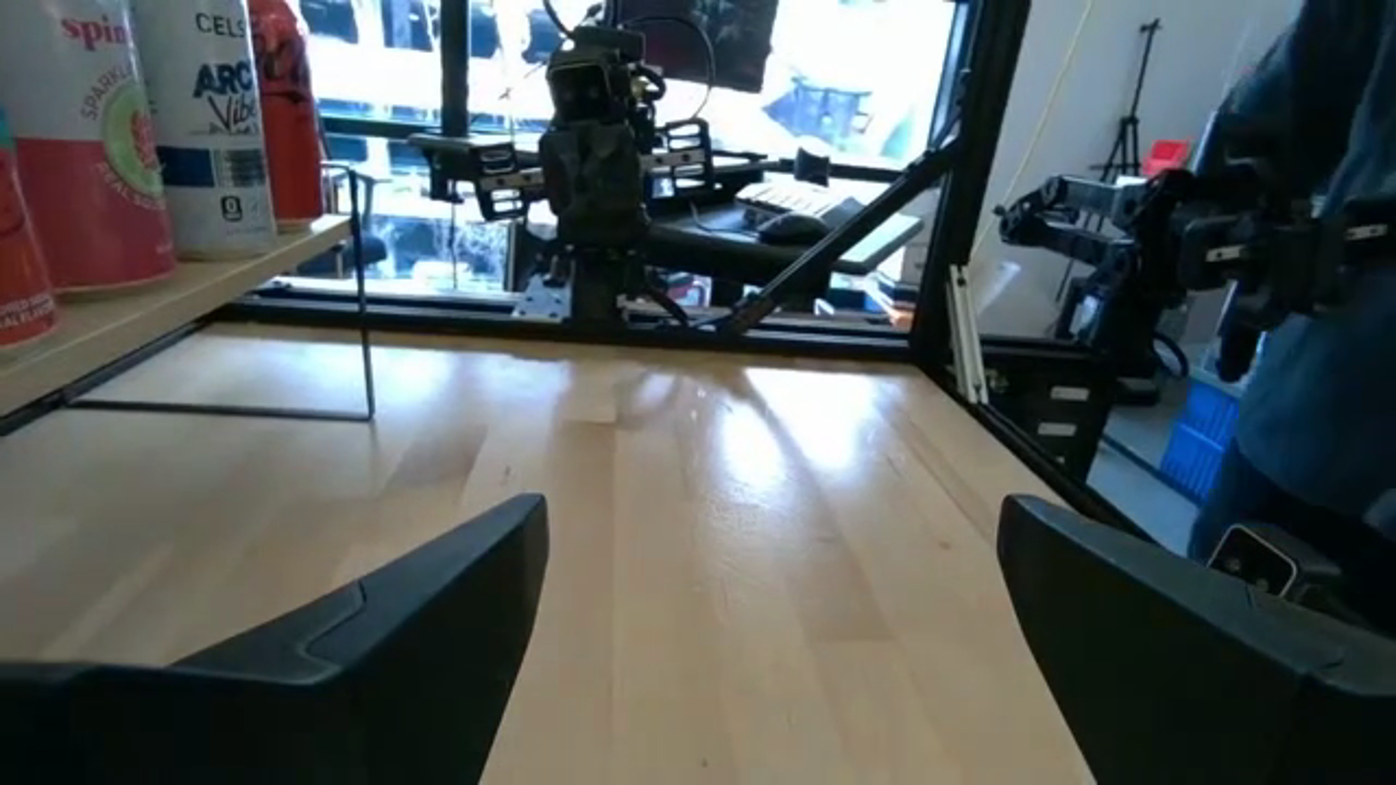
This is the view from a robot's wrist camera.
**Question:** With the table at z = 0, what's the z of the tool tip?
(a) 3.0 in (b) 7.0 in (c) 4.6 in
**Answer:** b

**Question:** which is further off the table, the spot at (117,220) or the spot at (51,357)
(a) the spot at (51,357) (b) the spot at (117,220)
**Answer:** b

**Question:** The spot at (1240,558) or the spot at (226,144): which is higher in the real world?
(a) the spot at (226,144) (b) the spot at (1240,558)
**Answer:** a

